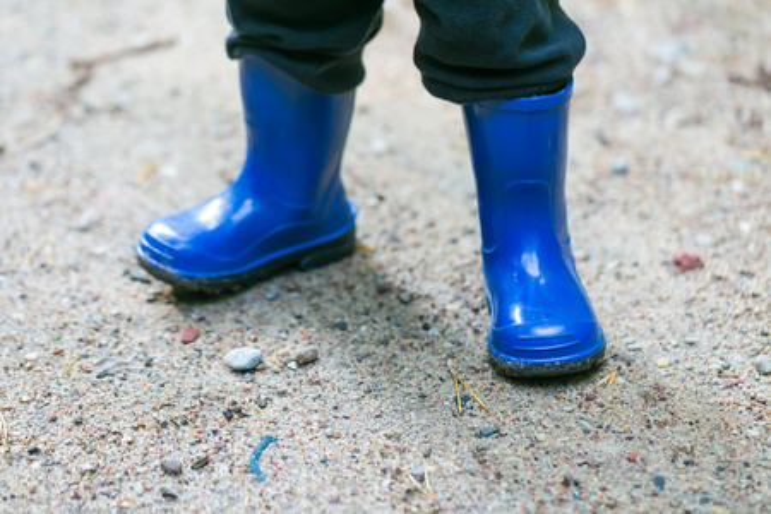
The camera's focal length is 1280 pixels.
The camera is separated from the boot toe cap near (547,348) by 81.5cm.
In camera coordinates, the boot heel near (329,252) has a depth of 98.0cm.
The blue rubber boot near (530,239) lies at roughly 84.4cm from the camera.
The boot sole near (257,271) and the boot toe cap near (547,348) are 24.4cm apart.
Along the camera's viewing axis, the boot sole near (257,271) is 94.9cm out.
